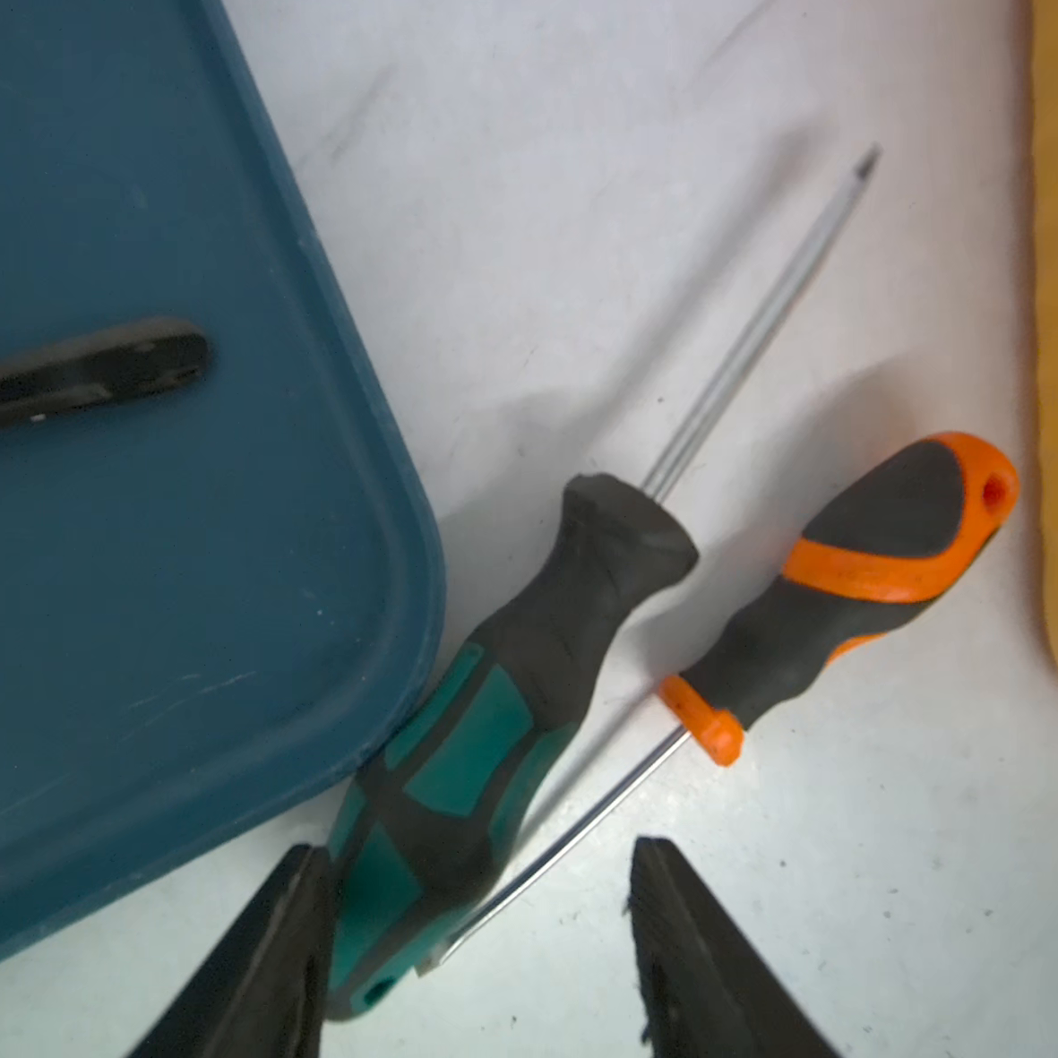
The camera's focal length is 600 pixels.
The estimated distance from the teal-handled screwdriver at column 438, row 798 to the orange-and-black handle at column 904, row 529 is 9.6 cm.
The actual length of the orange-and-black handle is close to 7.5 cm.
The orange-and-black handle has a depth from the camera of 11.2 cm.
